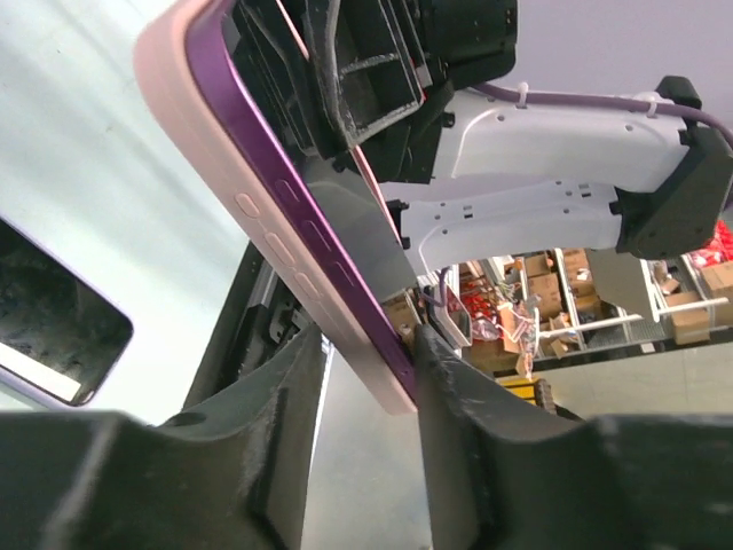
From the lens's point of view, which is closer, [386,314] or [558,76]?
[386,314]

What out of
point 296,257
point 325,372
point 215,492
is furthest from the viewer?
point 325,372

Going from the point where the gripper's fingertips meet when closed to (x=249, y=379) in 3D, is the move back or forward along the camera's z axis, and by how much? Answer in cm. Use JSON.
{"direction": "back", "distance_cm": 5.4}

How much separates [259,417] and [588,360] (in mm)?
4706

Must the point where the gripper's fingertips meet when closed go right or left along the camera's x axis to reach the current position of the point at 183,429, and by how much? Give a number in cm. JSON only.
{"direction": "left", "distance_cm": 2.6}

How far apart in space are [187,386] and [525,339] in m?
4.014

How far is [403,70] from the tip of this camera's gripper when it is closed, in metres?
0.117

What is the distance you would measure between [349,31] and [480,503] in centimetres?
18.8

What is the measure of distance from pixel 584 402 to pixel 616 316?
2.857ft

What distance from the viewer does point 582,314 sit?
13.772 ft

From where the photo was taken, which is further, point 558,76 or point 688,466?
point 558,76

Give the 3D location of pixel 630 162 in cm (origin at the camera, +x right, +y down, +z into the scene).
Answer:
(19.3, -8.6, 33.0)

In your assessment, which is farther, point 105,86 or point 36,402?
point 105,86

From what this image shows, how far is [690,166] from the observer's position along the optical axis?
0.316m

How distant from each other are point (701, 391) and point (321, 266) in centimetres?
491.6

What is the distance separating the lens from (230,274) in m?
0.440

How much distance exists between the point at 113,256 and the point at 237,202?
11.22 inches

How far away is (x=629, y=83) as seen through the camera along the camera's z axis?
2.026ft

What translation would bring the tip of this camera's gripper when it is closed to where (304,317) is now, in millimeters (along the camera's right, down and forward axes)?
(-73, 27, 353)

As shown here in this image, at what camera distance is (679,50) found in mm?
578

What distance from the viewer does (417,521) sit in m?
0.637

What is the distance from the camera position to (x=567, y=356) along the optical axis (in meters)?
4.277

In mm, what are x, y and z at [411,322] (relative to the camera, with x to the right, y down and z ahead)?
(13, 14, 141)

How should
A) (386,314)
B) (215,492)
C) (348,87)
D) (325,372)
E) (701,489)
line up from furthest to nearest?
(325,372), (348,87), (386,314), (215,492), (701,489)

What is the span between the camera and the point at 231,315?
432 mm

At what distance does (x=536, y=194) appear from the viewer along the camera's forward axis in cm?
40.9

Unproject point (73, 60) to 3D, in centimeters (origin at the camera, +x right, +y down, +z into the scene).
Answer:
(-23.2, -17.0, 34.6)
